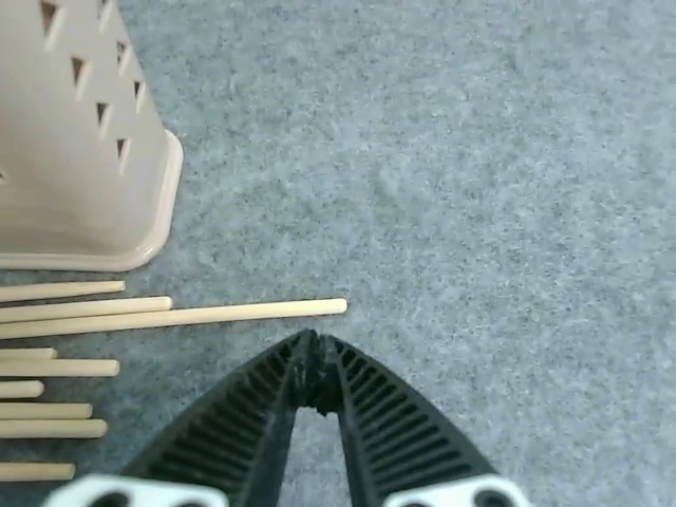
the spot at pixel (45, 468) range from camera (cm)	14.8
the spot at pixel (16, 165) range from camera (cm)	13.0
the spot at pixel (511, 293) range from camera (cm)	19.0
the spot at pixel (44, 436) range from camera (cm)	15.3
the spot at pixel (546, 97) range from camera (cm)	24.5
the spot at pixel (438, 16) range from camera (cm)	27.1
distance camera to the spot at pixel (536, 303) (cm)	18.9
the spot at pixel (438, 16) distance from the spot at pixel (536, 303) (cm)	17.6
